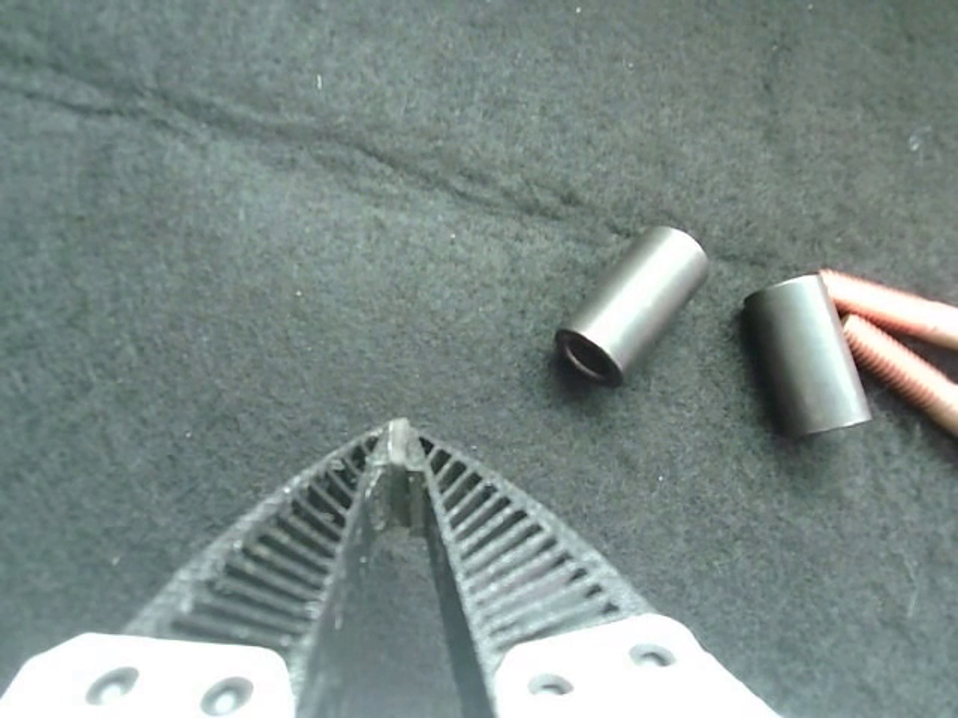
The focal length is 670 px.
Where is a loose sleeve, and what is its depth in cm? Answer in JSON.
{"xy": [633, 302], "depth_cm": 13.3}
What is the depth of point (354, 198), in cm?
15.1
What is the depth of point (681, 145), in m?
0.164
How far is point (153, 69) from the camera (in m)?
0.155
